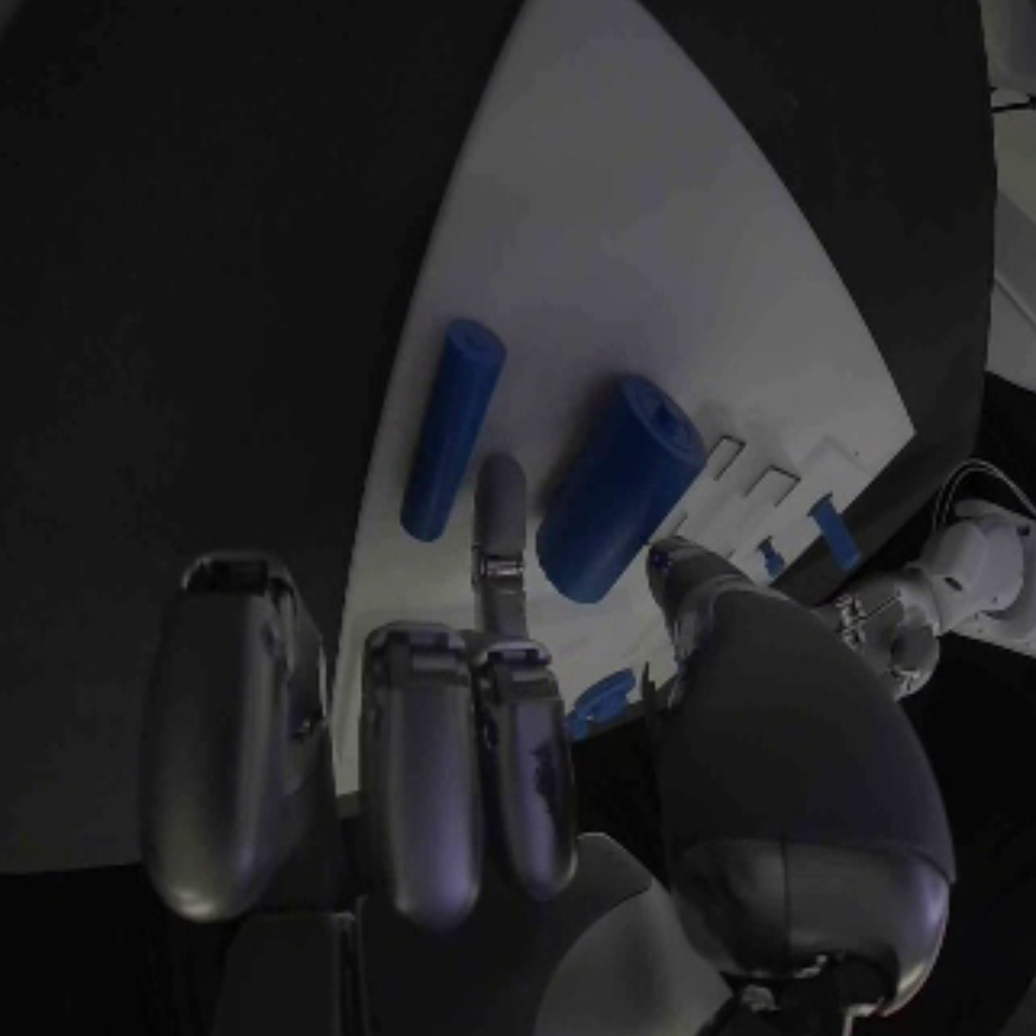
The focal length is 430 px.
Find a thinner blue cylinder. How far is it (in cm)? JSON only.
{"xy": [456, 430], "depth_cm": 8.9}
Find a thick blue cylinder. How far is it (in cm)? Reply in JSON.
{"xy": [614, 482], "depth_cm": 10.7}
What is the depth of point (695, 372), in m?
0.116
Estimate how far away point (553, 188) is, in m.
0.066
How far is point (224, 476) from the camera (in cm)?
7.9
